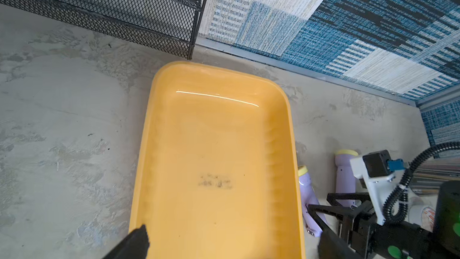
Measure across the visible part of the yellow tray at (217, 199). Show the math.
Physical span ≈ 24.7 cm
Edge pixels: (135, 187), (298, 187)
Apparent span = 298 - 135 = 163 px
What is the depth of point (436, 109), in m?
0.646
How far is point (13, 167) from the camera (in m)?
0.273
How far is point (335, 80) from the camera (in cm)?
56.7
